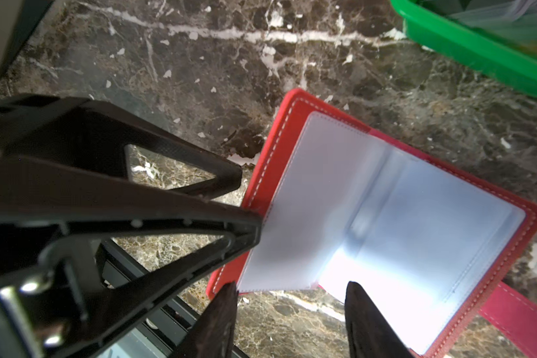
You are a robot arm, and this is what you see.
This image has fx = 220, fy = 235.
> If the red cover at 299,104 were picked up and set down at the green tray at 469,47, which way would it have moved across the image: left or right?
right
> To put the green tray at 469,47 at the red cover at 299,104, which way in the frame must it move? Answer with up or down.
down
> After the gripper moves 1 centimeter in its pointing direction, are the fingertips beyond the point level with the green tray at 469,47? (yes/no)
no
